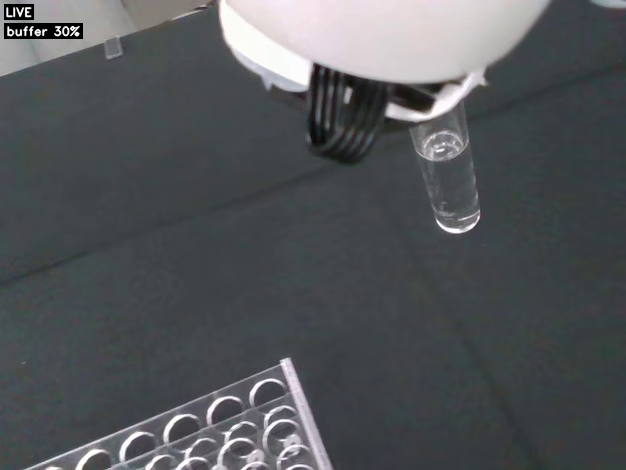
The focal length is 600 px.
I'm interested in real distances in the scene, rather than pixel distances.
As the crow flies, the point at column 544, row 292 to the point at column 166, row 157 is 35.5 centimetres.
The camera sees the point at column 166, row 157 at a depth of 56.8 centimetres.
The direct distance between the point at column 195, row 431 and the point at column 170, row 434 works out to 1.5 centimetres.
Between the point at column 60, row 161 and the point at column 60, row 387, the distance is 25.2 centimetres.
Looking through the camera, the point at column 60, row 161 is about 58.7 centimetres away.
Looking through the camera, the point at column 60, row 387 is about 42.5 centimetres away.
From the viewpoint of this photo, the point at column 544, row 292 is 41.6 centimetres away.
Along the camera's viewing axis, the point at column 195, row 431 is 37.7 centimetres out.
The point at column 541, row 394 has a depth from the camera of 37.1 centimetres.
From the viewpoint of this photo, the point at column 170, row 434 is 37.4 centimetres away.
